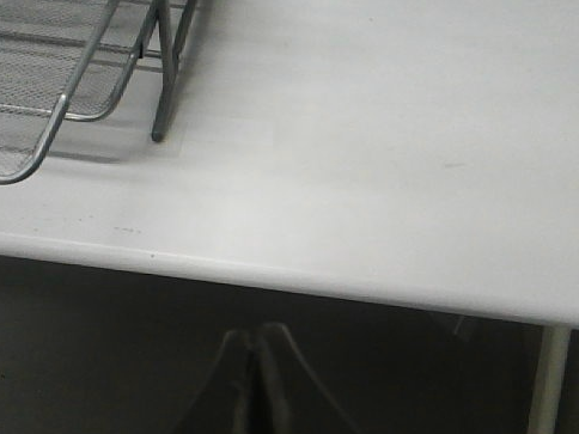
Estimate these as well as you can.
<question>Is it more than 900 millimetres from the camera to the white table at x=384, y=132?
1) Yes
2) No</question>
<answer>2)</answer>
<question>Compared to pixel x=62, y=239, how much farther from the lens is pixel x=251, y=96?
1) 51 millimetres
2) 102 millimetres</question>
<answer>2)</answer>
<question>How far from the camera would you say pixel x=269, y=103 is?
1) 2222 millimetres
2) 1081 millimetres
3) 4567 millimetres
4) 526 millimetres</question>
<answer>4)</answer>
<question>So how far away from us is pixel x=323, y=398 in this picture?
1) 86 millimetres
2) 20 millimetres
3) 53 millimetres
4) 32 millimetres</question>
<answer>1)</answer>
<question>If you stretched a string from the white table at x=384, y=132 straight to pixel x=251, y=96, how long would it be?
1) 73 millimetres
2) 122 millimetres
3) 43 millimetres</question>
<answer>2)</answer>
<question>Less than 800 millimetres between the lens and pixel x=450, y=236?
1) Yes
2) No</question>
<answer>1)</answer>
<question>Say which is nearer to the lens: pixel x=431, y=163 or pixel x=465, y=355.
1) pixel x=465, y=355
2) pixel x=431, y=163</question>
<answer>2)</answer>
